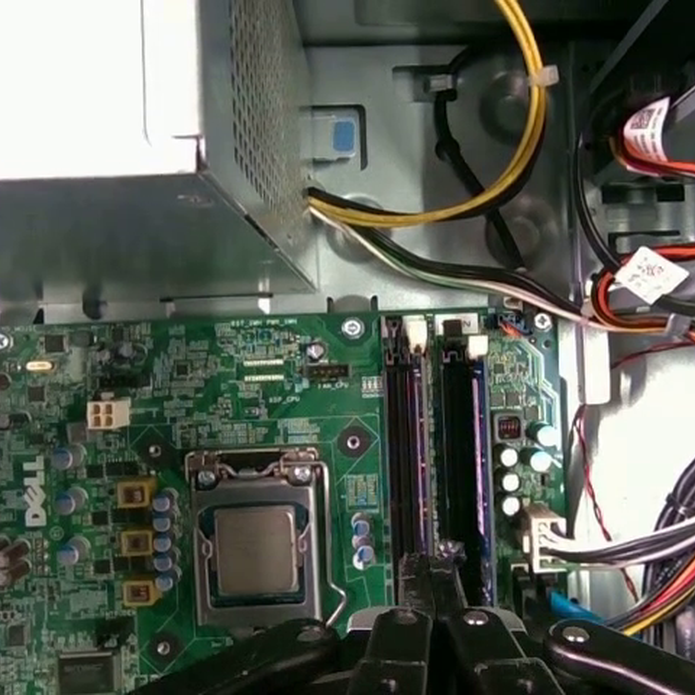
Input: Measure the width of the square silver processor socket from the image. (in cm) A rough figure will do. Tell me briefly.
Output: Looks like 3 centimetres.
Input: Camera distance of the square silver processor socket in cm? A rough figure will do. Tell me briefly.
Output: Depth: 21 centimetres.
